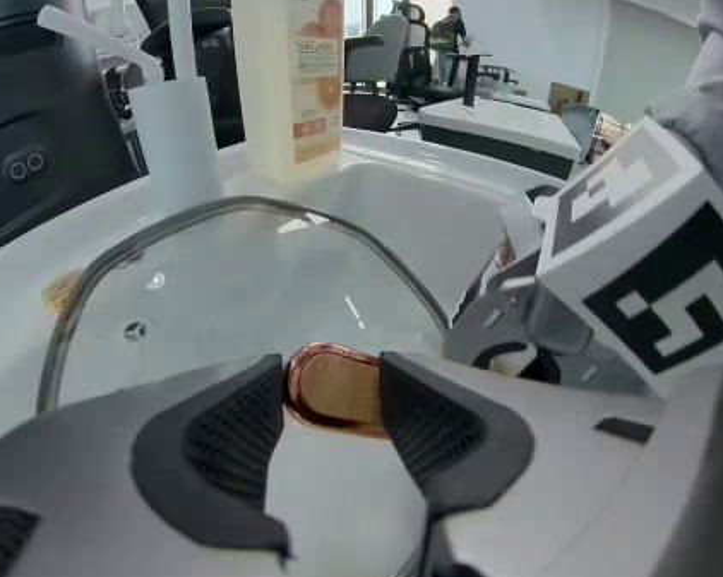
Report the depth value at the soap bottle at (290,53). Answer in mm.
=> 146 mm
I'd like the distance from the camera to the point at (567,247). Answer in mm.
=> 80 mm
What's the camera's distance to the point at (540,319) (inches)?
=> 3.6 in
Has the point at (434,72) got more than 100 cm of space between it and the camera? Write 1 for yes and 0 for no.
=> 1
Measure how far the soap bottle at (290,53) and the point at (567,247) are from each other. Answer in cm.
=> 22.5 cm
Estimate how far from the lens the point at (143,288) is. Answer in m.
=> 0.142 m
